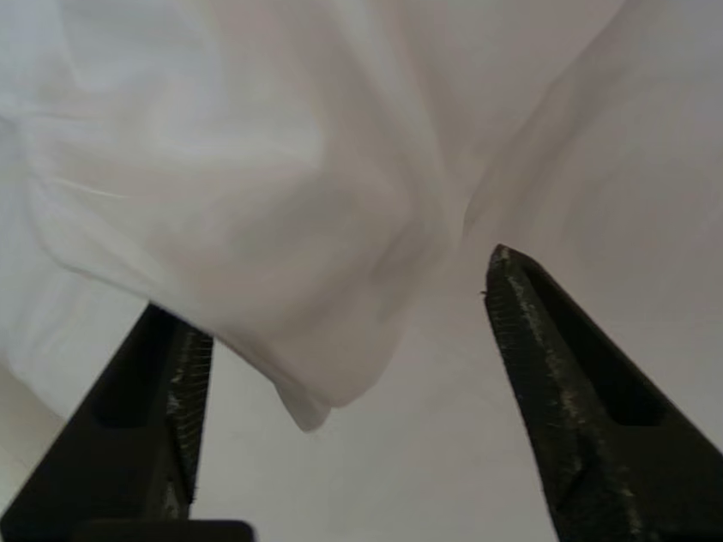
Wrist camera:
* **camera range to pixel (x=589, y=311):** 20.4 centimetres
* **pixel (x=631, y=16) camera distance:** 21.5 centimetres
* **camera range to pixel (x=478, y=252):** 21.7 centimetres
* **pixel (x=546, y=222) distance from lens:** 21.3 centimetres
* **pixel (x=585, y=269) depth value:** 20.7 centimetres
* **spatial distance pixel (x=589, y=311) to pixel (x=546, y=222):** 3.6 centimetres
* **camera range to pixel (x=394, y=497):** 21.5 centimetres
